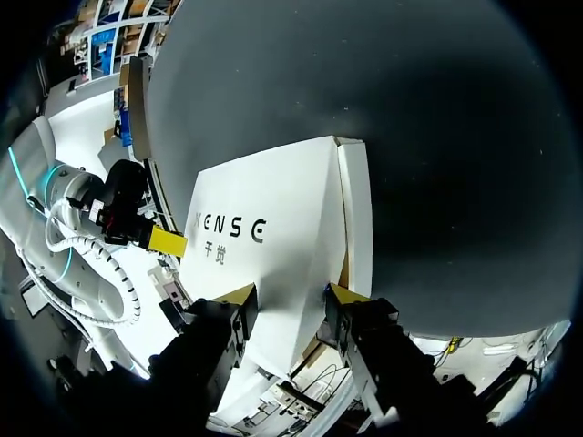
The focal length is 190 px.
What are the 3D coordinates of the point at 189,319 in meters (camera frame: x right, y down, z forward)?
(-0.046, 0.044, 0.068)

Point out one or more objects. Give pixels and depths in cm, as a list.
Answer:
- lid [274,236]: 11.9 cm

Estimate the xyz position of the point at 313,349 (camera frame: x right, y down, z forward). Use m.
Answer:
(0.153, 0.986, 1.210)

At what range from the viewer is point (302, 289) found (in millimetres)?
101

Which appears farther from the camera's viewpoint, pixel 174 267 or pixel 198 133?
pixel 174 267

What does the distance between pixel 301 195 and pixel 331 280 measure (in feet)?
0.184

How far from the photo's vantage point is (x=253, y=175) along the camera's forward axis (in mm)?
143

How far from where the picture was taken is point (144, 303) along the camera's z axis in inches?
87.80

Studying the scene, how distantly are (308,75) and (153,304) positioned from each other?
11.698 feet

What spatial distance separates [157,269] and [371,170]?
3.436 meters

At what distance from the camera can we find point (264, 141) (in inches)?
7.23

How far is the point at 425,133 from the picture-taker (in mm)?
91

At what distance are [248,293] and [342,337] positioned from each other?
5.4 cm

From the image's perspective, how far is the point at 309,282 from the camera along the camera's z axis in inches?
3.95

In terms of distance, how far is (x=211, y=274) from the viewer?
16.1 centimetres

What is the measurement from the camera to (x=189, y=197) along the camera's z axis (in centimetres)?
40.1

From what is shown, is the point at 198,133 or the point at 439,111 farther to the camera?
the point at 198,133

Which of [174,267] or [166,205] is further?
[174,267]
